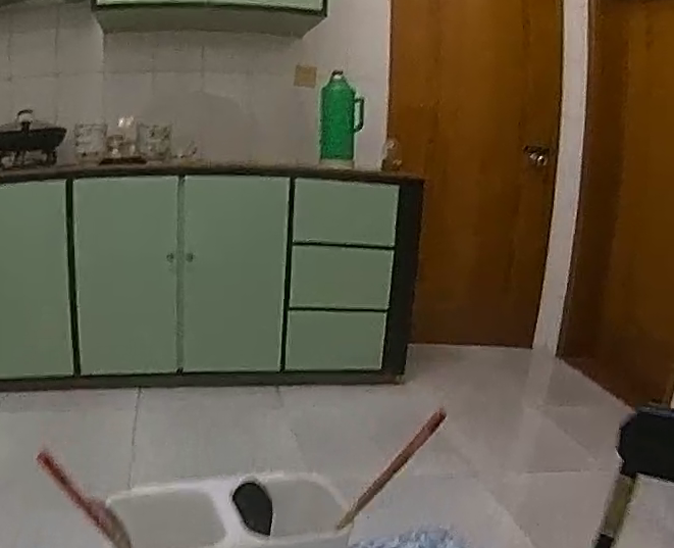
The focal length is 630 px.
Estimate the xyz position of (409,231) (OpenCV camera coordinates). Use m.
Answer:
(0.260, -0.159, 2.244)

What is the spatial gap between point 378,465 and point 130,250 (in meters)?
1.069

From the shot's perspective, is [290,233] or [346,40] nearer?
[290,233]

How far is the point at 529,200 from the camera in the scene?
298.0cm

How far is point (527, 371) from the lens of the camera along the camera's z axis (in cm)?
272.8

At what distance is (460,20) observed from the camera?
270.9 centimetres

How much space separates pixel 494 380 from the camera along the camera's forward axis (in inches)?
101.75

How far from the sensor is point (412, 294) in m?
2.295

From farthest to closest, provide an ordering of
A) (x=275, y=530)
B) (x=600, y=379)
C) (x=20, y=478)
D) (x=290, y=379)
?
(x=600, y=379), (x=290, y=379), (x=20, y=478), (x=275, y=530)

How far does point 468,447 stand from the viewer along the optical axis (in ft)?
6.306

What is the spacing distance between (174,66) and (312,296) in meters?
1.128

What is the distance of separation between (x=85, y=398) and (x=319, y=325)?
34.12 inches

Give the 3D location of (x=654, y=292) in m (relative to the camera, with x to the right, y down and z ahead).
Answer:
(1.402, -0.001, 2.526)

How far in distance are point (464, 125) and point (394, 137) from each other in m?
0.353

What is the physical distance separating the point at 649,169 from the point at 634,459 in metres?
2.838

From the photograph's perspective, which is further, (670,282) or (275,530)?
(670,282)

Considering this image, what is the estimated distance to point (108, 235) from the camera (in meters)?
1.992

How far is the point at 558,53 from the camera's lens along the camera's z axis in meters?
2.860

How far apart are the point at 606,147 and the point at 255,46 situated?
5.474 feet

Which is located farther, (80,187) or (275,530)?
(80,187)

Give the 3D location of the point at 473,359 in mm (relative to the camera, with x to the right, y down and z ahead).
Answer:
(632, 371, 2825)

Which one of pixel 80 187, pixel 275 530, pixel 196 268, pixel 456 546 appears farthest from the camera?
pixel 196 268

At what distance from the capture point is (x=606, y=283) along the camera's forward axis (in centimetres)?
290.4
